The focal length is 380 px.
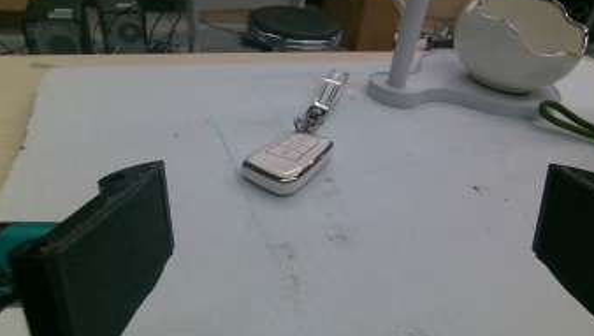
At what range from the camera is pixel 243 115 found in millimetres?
332

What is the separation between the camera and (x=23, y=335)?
6.52 inches

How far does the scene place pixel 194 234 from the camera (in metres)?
0.219

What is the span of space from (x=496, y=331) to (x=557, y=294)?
0.054 m

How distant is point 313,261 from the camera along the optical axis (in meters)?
0.213

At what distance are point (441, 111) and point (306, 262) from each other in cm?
25.3

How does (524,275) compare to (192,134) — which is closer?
(524,275)

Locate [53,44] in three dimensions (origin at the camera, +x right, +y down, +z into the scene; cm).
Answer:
(-81.3, -41.3, 129.5)

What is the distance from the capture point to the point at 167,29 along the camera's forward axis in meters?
2.265

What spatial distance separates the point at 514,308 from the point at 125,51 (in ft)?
5.451

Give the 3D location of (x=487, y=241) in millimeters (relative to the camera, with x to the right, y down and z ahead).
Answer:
(122, 47, 240)

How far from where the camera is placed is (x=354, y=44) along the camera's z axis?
2416mm

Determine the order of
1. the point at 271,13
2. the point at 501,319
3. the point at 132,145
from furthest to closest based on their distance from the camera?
the point at 271,13 > the point at 132,145 > the point at 501,319

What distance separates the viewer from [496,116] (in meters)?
0.393

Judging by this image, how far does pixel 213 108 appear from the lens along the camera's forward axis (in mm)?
337

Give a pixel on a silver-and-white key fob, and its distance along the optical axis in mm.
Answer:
[287,162], 256 mm

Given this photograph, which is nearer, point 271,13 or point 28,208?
point 28,208

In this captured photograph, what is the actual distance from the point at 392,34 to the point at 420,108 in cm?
224.7
